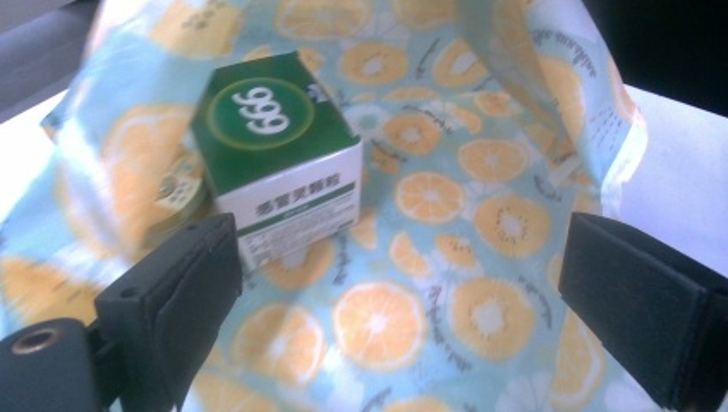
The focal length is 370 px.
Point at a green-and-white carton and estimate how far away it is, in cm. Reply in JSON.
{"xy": [280, 162], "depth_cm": 17.6}
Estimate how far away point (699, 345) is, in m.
0.063
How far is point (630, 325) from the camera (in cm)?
7.5
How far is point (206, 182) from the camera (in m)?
0.178
